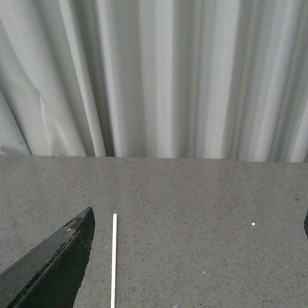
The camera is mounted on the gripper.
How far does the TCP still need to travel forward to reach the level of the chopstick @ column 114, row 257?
approx. 20.2 cm
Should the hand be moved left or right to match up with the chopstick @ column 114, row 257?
left
